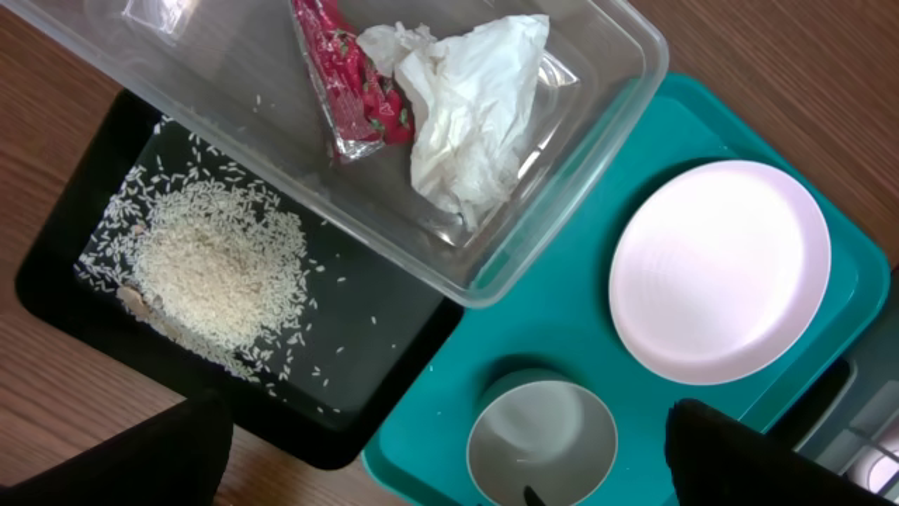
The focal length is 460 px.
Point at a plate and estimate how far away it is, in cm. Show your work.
Position in the image: (722, 253)
Edges: (635, 357), (804, 188)
Size in the image = √((804 - 635)² + (357 - 188)²) = 239 px
True size ≈ 18.9 cm
Depth = focal length × true size / size in the image = 460 × 18.9 / 239 = 36.4 cm
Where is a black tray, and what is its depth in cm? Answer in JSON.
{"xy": [326, 440], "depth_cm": 38.6}
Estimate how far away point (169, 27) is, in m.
0.314
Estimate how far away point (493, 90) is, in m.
0.298
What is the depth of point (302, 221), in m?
0.353
